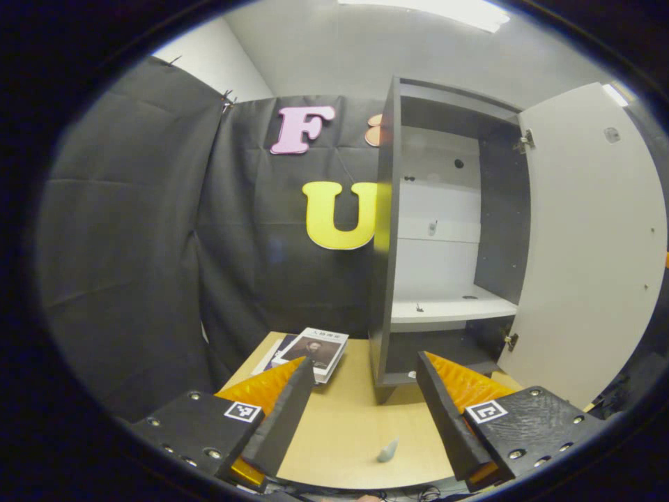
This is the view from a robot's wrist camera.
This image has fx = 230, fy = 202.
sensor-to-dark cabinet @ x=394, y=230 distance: 17.4 inches.
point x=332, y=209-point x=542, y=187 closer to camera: Point x=542, y=187.
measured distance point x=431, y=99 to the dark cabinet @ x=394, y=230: 17.6 inches.
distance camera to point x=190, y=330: 31.5 inches.
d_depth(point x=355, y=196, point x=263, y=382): 33.5 inches.
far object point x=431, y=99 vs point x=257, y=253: Point x=257, y=253.
